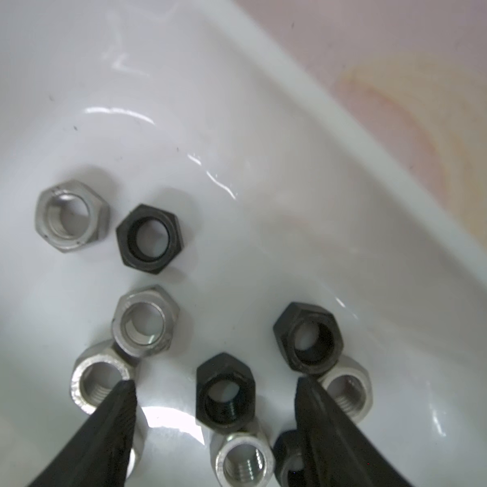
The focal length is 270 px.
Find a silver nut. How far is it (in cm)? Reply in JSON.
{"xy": [67, 229], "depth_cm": 10.9}
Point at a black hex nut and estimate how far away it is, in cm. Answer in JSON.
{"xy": [145, 214], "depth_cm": 10.5}
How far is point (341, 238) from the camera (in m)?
0.121
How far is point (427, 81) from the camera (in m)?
0.125
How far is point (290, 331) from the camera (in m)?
0.109
